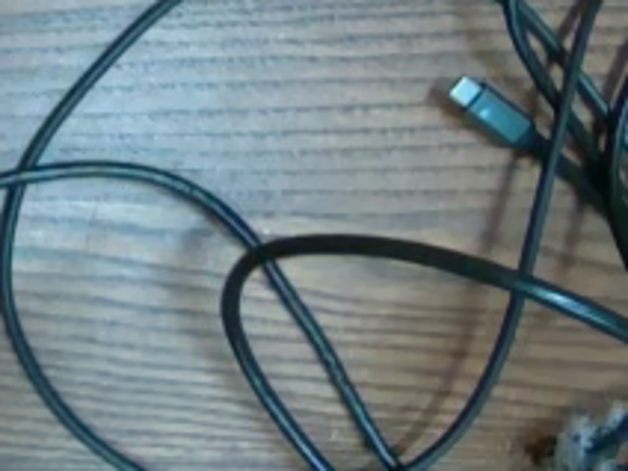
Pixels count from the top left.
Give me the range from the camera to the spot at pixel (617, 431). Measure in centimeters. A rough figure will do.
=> 34 centimeters.
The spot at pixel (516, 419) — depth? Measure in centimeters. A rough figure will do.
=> 33 centimeters.
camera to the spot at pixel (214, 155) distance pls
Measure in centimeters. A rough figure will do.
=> 28 centimeters.
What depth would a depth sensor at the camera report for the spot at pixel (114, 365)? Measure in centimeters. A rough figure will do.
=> 28 centimeters.
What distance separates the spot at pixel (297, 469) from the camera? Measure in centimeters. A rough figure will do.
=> 30 centimeters.
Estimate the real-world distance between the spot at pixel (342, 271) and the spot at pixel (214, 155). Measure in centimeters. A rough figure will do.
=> 5 centimeters.
